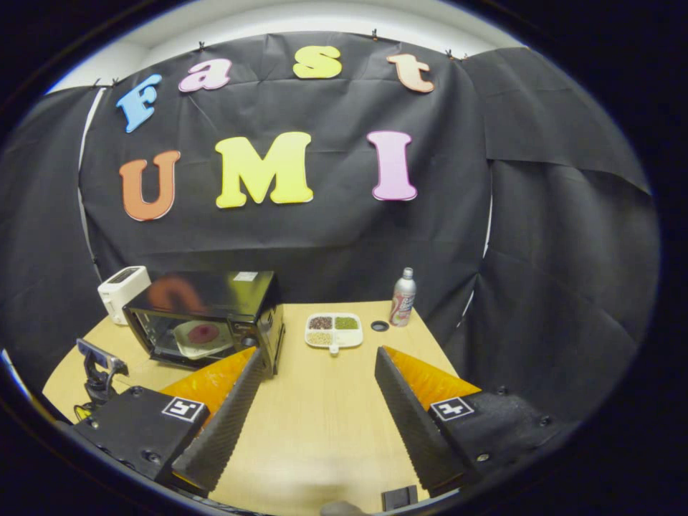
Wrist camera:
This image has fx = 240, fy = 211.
**Looking at this photo, what's the depth of the point at (383, 190)?**
736mm

**What's the camera depth reading for the oven at (213, 293)?**
423mm

**Of the two, the point at (463, 207) and the point at (312, 426), which one is farther back?**
the point at (463, 207)

